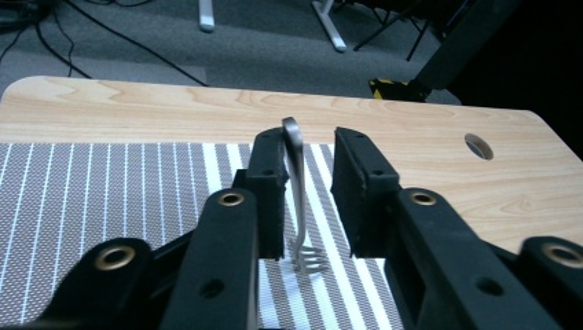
Q1. Find the distance between the wooden table at pixel (x=413, y=131) and the camera.
A1. 16.0in.

Q2. dist the wooden table at pixel (x=413, y=131) to the striped mat at pixel (x=103, y=200)?
A2. 14.4in.

Q3. depth of the striped mat at pixel (x=103, y=200)
A3. 8.8in.

Q4. How far does the camera sit from the surface at (x=459, y=230)?
A4. 2.5in.

Q5. Tell me the distance from the viewpoint to the surface at (x=435, y=32).
A5. 99.2in.

Q6. What's the camera depth reading for the surface at (x=554, y=220)?
A6. 15.6in.

Q7. Distance, the surface at (x=154, y=39) to the surface at (x=530, y=230)?
A7. 61.0in.

